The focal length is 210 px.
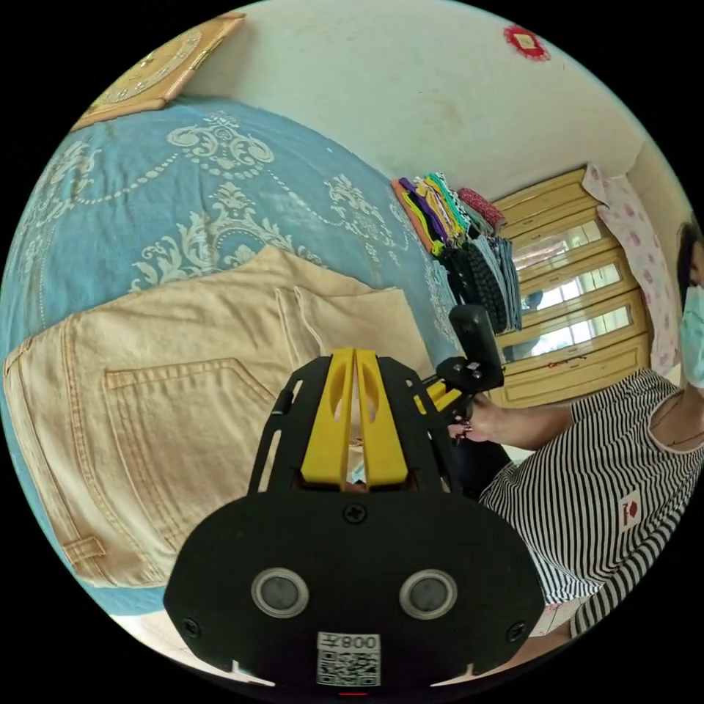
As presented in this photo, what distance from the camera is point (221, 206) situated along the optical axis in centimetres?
24.2

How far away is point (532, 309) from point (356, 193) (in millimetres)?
1914

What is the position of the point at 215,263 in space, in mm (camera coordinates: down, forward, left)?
(-133, 231, 196)

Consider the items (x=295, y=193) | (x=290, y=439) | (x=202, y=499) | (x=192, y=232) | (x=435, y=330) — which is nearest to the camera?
(x=290, y=439)

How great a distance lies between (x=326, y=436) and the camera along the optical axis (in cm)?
7.4

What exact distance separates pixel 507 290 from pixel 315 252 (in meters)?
0.884

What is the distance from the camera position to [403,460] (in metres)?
0.066

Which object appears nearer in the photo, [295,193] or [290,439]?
[290,439]

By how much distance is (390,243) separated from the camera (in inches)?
25.68

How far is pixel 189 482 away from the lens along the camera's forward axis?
138mm

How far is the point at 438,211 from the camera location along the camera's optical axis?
0.825 metres

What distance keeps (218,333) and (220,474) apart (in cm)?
15.3

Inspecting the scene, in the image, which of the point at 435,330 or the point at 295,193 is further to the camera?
the point at 435,330

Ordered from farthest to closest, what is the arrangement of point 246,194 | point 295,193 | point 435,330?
point 435,330, point 295,193, point 246,194

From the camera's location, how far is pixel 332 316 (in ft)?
1.100

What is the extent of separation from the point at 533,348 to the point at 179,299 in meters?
2.415

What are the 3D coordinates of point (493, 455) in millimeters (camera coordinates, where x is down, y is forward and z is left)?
(286, 493, -408)

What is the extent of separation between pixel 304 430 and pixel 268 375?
186mm

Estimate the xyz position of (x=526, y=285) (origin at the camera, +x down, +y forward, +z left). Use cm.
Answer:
(-67.4, 143.8, -158.0)

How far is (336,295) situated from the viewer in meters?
0.369

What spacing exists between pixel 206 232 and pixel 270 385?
249 mm

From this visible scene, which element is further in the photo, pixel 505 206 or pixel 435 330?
pixel 505 206

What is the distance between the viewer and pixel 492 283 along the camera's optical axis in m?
0.789
